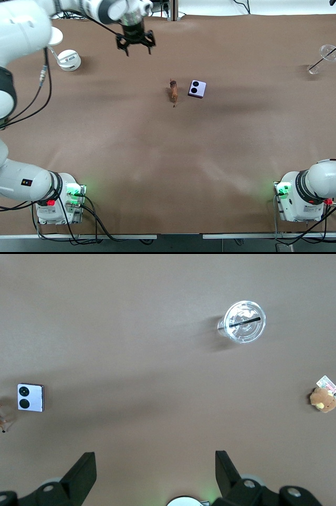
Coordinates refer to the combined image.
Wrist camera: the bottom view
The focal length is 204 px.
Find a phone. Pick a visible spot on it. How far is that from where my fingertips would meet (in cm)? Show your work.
Where the fingertips would meet: pixel (156, 454), depth ≈ 16.4 cm
Phone: pixel (30, 397), depth ≈ 61.9 cm
Ahead = object depth - fingertip depth = 61.9 - 16.4 = 45.5 cm
Right of the fingertips ≈ -41.5 cm
Down from the fingertips ≈ -1.0 cm
Total distance = sqrt(ahead^2 + right^2 + down^2) = sqrt(45.5^2 + (-41.5)^2 + (-1.0)^2) = 61.6 cm
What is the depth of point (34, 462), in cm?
68.4
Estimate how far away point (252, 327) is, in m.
0.467
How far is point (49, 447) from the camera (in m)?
0.674
